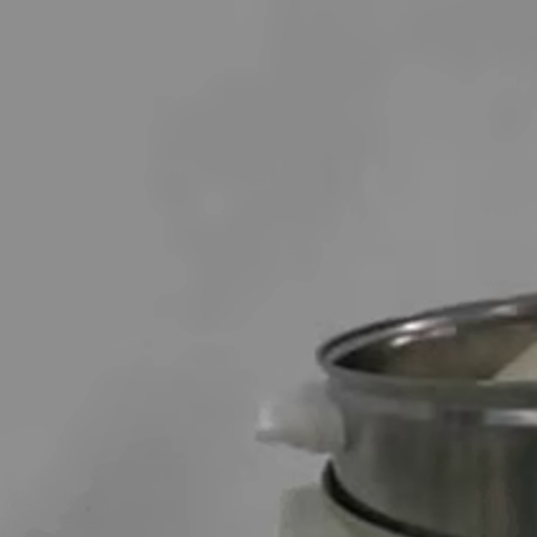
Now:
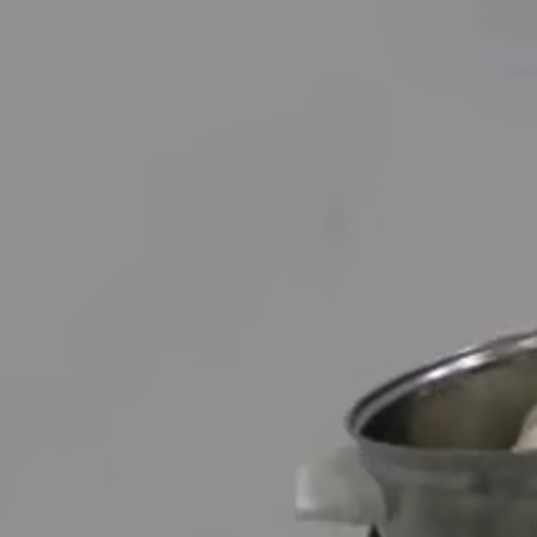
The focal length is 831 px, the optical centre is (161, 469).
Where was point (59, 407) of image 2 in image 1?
[33, 320]
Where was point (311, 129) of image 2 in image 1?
[320, 73]
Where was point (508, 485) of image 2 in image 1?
[465, 418]
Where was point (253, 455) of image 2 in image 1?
[220, 394]
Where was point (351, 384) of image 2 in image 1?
[326, 336]
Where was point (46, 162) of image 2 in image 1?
[50, 68]
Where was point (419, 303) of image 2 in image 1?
[403, 264]
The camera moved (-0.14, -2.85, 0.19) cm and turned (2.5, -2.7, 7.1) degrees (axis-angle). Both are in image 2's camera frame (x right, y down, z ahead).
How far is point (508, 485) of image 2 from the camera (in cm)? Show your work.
In image 1: (465, 418)
Lens distortion: small
With the camera's turn undone = (465, 418) rotated by (-2.5, 2.7, -7.1) degrees = (503, 413)
Disparity in y = 413 − 485 = -72 px
Pixels from centre = 413 − 469 = -56 px
Depth = (focal length × move down − pixels from centre × move ahead) ÷ disparity = (831 × (-2.85) − (-56) × 0.19) ÷ (-72) = (-2368.35 − (-10.64)) ÷ (-72) = -2357.71 ÷ (-72) = 32.7 cm
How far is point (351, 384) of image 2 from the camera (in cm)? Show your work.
In image 1: (326, 336)
Lens distortion: small
With the camera's turn undone = (326, 336) rotated by (-2.5, 2.7, -7.1) degrees = (350, 350)
Disparity in y = 350 − 384 = -34 px
Pixels from centre = 350 − 469 = -119 px
Depth = (focal length × move down − pixels from centre × move ahead) ÷ disparity = (831 × (-2.85) − (-119) × 0.19) ÷ (-34) = (-2368.35 − (-22.61)) ÷ (-34) = -2345.74 ÷ (-34) = 69.0 cm
